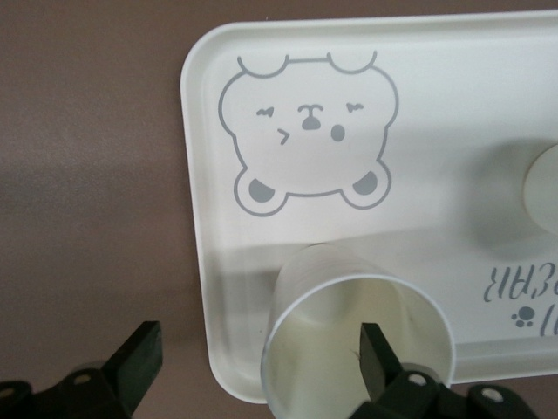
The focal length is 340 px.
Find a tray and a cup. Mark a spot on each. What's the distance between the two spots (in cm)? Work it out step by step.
Tray: pixel (384, 139), depth ≈ 19.9 cm
Cup: pixel (343, 291), depth ≈ 21.0 cm
Gap in the image plane ≈ 9.5 cm
Depth gap = 21.0 − 19.9 = 1.1 cm
Straight-line distance = √(gap in the image plane² + depth gap²) = √(9.5² + 1.1²) = 9.6 cm
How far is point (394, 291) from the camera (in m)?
0.186
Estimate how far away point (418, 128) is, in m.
0.199
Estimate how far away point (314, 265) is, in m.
0.166
